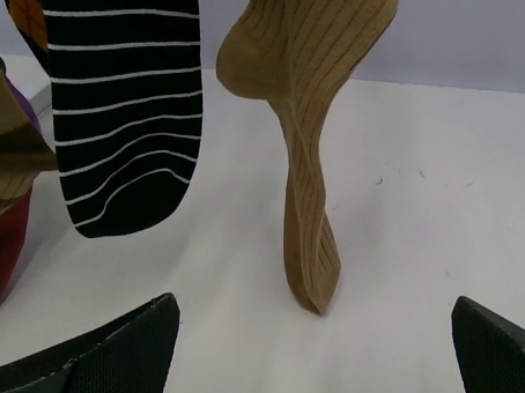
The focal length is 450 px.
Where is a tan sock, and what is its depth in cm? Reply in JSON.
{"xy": [301, 37], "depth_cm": 18.8}
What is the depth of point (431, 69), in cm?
55.6
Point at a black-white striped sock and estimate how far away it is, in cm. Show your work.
Position in the image: (124, 36)
Edge pixels: (53, 108), (201, 101)
Span in pixels = √((201 - 53)² + (108 - 101)²) = 148 px
Physical span ≈ 6.0 cm
Depth = focal length · physical span / span in pixels = 450 · 6.0 / 148 = 18.2 cm
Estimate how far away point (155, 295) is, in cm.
31.6
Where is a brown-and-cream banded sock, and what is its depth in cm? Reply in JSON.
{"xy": [0, 151], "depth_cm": 24.3}
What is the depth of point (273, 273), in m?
0.333
